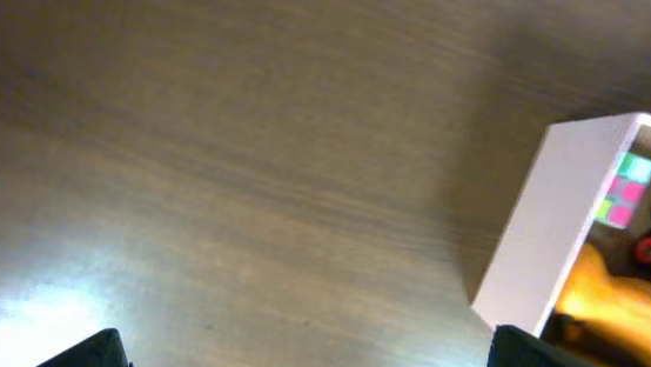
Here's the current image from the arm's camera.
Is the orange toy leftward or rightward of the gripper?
Right.
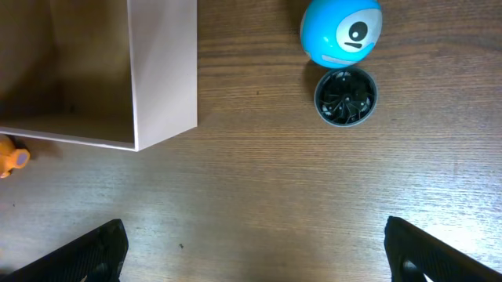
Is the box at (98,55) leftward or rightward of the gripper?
Left.
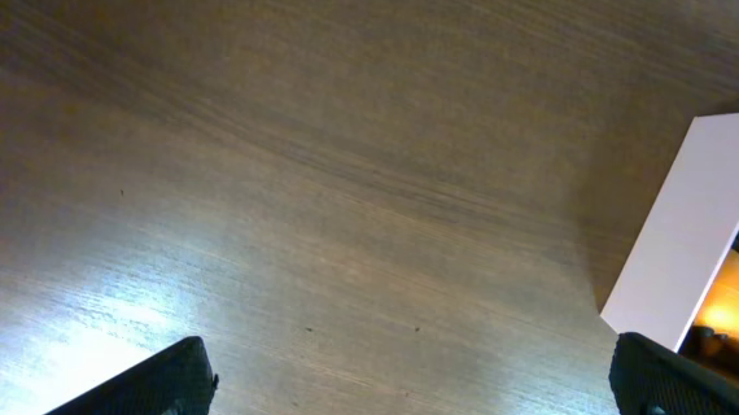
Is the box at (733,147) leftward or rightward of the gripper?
Right.
